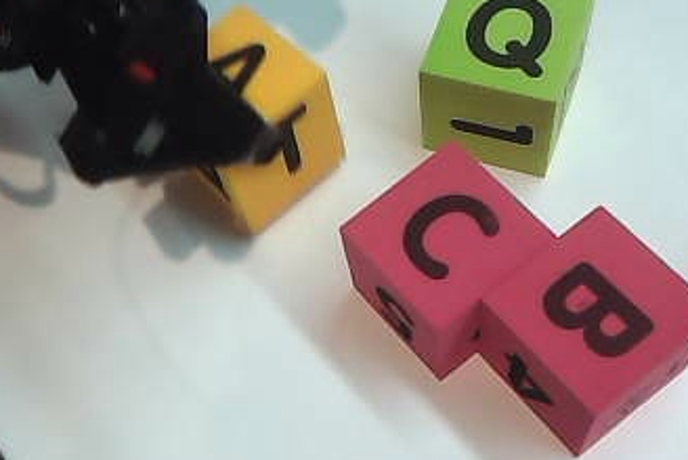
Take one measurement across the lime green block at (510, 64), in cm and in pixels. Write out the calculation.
Physical size ≈ 5.1 cm
Opposite edges: (431, 44), (573, 81)
Size in the image = √((573 − 431)² + (81 − 44)²) = 147 px
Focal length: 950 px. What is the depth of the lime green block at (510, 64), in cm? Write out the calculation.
Depth = focal length × physical size / size in the image = 950 × 5.1 / 147 = 33.0 cm
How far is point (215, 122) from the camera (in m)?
0.31
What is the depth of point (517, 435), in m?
0.34
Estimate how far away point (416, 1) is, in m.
0.41
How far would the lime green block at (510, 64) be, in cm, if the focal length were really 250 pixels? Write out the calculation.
Depth = focal length × physical size / size in the image = 250 × 5.1 / 147 = 8.7 cm
